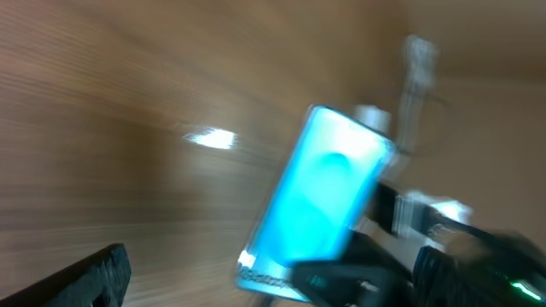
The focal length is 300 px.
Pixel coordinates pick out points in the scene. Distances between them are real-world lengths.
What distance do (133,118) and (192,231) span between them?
0.405 ft

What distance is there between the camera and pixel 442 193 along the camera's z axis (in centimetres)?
86.1

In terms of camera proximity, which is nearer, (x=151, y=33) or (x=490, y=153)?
(x=151, y=33)

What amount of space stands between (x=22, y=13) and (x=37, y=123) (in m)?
0.06

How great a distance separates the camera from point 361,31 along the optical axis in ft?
1.61

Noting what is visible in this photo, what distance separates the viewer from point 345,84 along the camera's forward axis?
0.48 meters

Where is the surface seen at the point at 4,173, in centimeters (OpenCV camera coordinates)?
(-14.9, 1.1, 16.3)

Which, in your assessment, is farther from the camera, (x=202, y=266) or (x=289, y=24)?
(x=289, y=24)

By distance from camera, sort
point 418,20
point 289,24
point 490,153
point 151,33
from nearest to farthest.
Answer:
point 151,33 → point 289,24 → point 418,20 → point 490,153

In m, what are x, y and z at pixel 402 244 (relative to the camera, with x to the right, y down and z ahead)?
(0.106, 0.075, 0.239)

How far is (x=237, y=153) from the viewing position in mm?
311

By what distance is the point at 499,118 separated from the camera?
0.82 meters

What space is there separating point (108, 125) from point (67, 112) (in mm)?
26

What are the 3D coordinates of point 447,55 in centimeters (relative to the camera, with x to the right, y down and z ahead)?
(46.7, -26.2, 78.0)

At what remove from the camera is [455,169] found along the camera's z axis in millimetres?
857

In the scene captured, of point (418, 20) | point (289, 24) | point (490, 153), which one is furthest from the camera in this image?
point (490, 153)

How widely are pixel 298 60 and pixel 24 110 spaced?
276mm

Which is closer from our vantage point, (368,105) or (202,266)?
(202,266)

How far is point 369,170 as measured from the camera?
0.695 feet

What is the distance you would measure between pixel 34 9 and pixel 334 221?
223mm

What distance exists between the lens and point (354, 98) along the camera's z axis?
1.724ft

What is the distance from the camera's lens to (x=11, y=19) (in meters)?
0.15

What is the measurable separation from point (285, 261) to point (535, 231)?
845 millimetres
